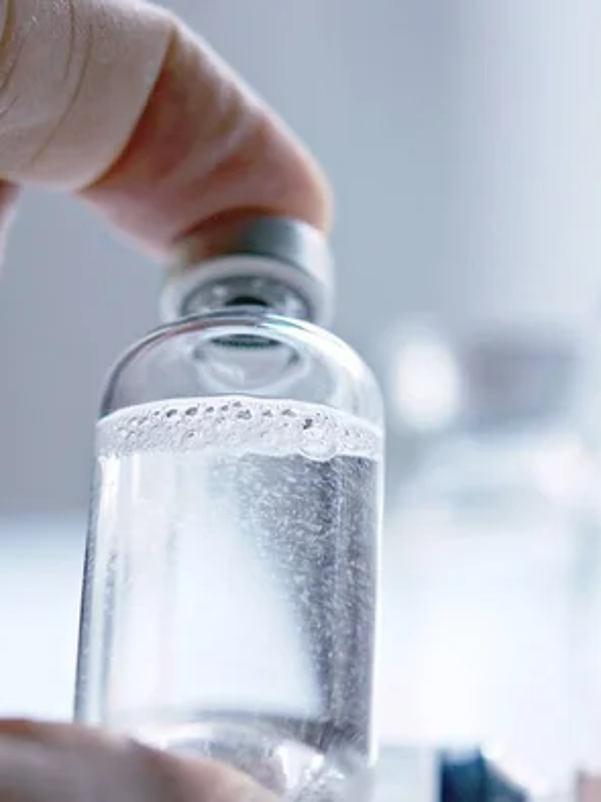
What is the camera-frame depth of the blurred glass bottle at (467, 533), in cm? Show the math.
Opposite edges: (540, 330), (529, 798)
True size parallel to the image plane ≈ 10.2 cm
Apparent size = √((540 - 529)² + (798 - 330)²) = 468 px
Focal length ≈ 1880 px
Distance from the camera = focal length · true size / apparent size = 1880 · 10.2 / 468 = 41.0 cm
